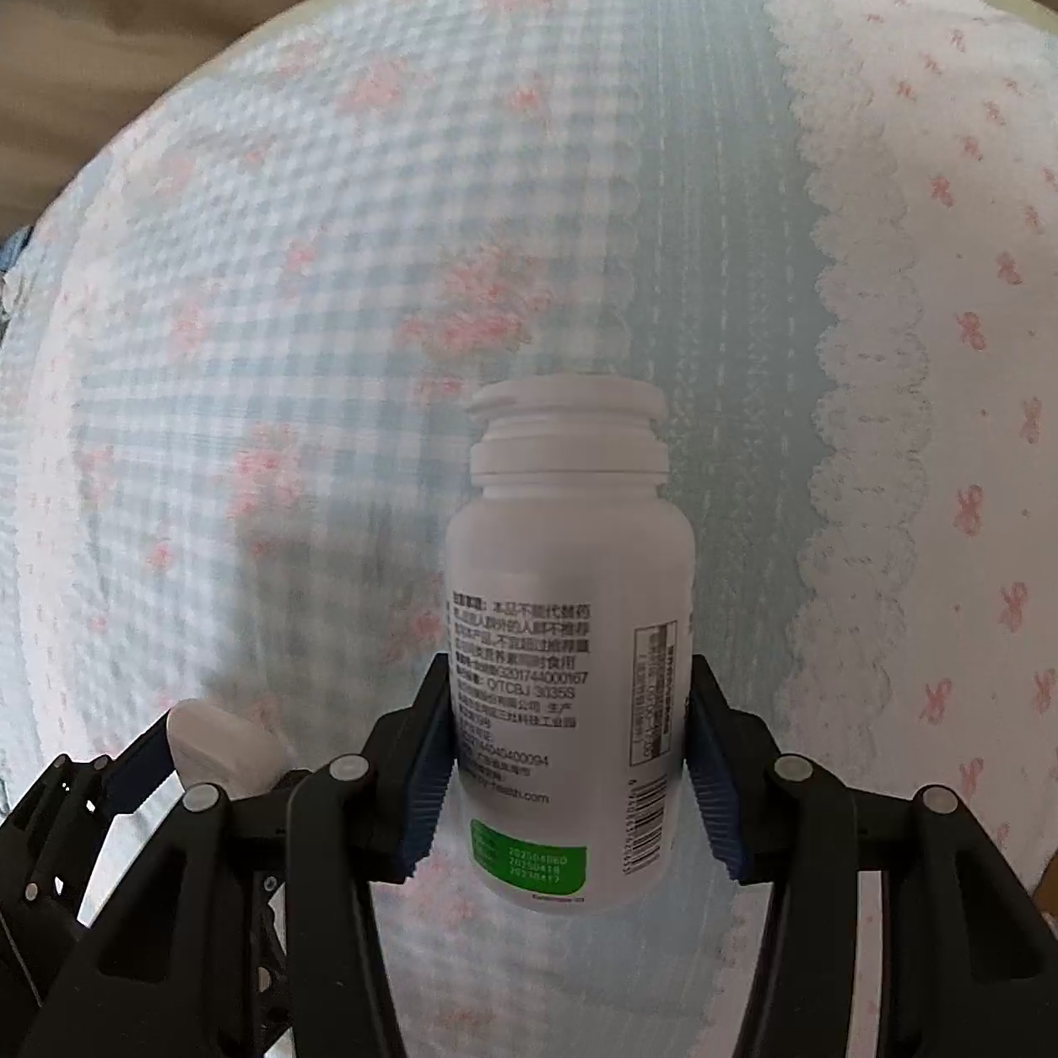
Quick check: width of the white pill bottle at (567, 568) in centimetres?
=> 4.3 cm
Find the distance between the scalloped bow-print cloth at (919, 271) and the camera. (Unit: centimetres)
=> 11.8 cm
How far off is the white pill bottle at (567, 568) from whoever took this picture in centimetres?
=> 7.8 cm
